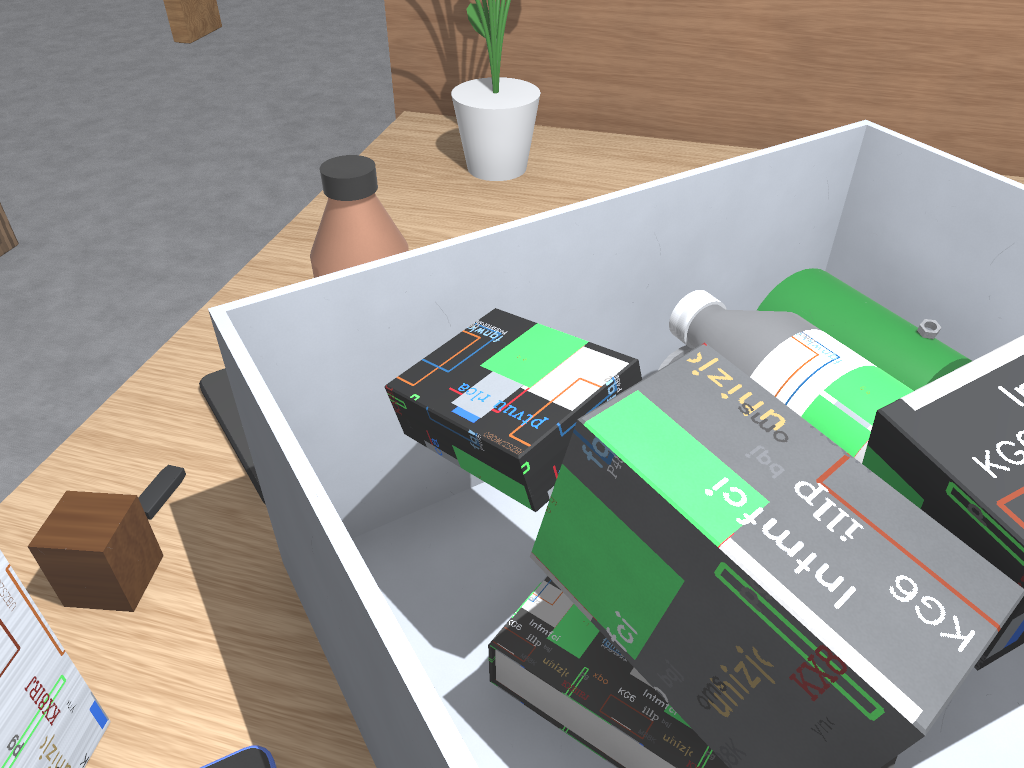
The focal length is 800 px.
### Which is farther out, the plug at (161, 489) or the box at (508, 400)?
The plug.

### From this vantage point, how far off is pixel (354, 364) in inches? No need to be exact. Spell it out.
Fifteen inches.

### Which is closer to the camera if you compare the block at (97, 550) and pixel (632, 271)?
The block at (97, 550).

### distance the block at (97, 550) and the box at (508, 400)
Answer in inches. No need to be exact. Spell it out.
Nine inches.

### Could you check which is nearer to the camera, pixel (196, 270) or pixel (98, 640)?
Pixel (98, 640).

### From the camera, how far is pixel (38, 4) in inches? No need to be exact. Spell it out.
One hundred forty-one inches.

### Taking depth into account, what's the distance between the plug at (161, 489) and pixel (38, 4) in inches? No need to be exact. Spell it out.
One hundred sixty inches.

